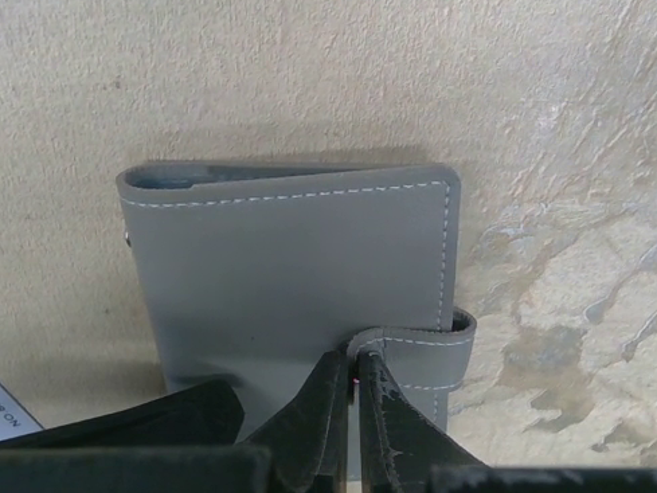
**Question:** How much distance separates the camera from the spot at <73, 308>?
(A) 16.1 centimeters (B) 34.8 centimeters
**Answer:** A

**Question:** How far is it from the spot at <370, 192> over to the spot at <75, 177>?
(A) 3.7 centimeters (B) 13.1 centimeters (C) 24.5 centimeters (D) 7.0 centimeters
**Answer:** D

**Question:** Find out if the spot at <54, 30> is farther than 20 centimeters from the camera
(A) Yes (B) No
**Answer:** B

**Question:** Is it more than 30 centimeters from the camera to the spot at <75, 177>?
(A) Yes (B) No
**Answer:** B

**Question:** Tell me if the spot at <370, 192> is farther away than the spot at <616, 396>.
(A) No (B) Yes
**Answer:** A

